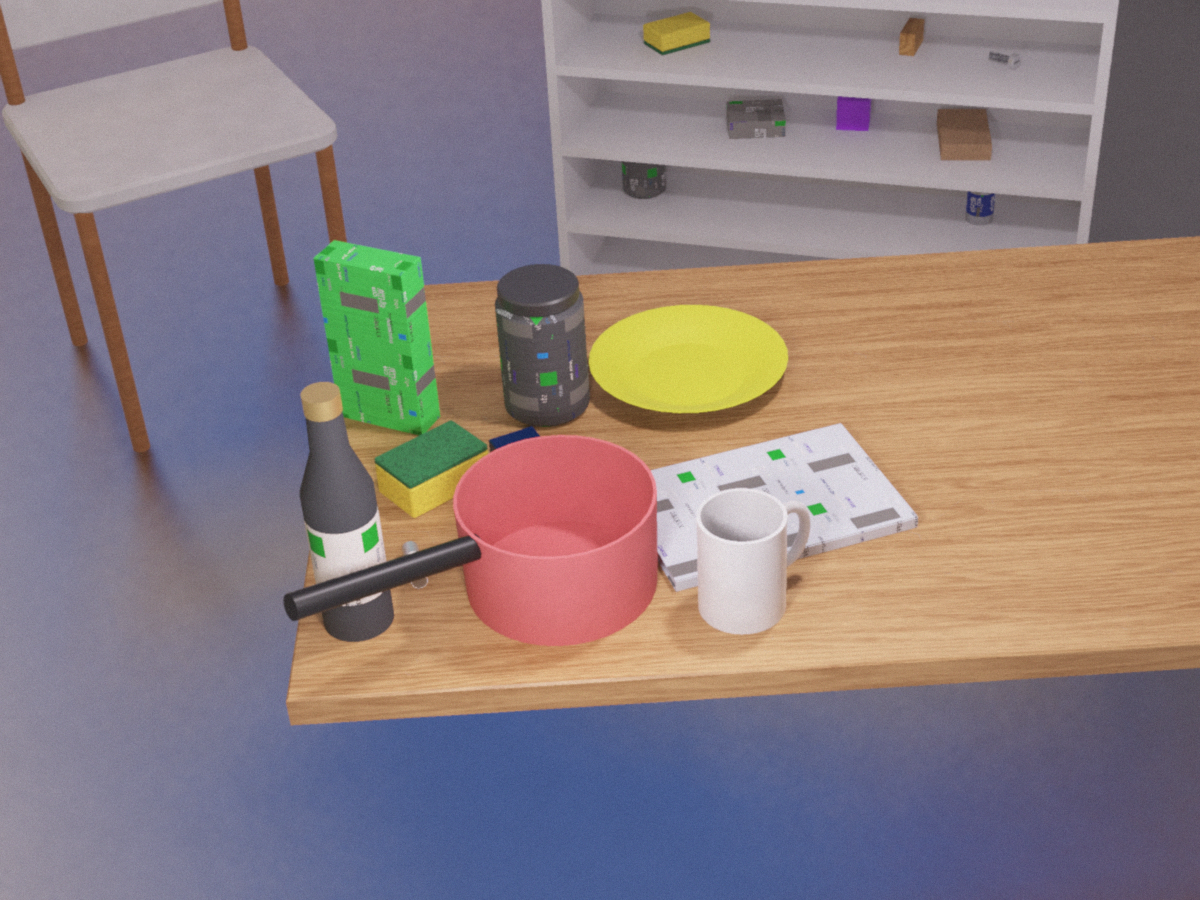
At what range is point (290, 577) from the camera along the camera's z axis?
253.4 centimetres

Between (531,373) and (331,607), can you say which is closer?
(331,607)

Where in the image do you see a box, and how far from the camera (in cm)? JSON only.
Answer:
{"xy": [378, 336], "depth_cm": 164.5}

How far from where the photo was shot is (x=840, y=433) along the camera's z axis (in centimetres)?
164.5

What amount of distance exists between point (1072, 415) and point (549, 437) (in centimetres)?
51.9

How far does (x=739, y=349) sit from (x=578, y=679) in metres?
0.498

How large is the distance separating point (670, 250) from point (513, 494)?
1.482m

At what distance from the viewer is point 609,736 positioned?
224.1 cm

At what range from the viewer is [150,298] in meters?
3.212

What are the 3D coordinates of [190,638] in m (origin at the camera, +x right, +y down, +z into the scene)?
(-0.572, 0.263, 2.436)

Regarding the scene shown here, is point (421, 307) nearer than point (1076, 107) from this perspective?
Yes

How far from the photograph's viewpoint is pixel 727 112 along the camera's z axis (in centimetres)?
271.1

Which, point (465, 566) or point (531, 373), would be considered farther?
point (531, 373)

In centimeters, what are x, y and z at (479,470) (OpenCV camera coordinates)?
(-10.3, 1.8, 149.6)

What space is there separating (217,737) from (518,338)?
903 millimetres

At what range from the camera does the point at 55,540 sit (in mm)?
2634

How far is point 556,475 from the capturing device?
1541mm

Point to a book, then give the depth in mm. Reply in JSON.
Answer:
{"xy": [786, 473], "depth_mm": 1598}

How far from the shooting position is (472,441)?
5.300ft
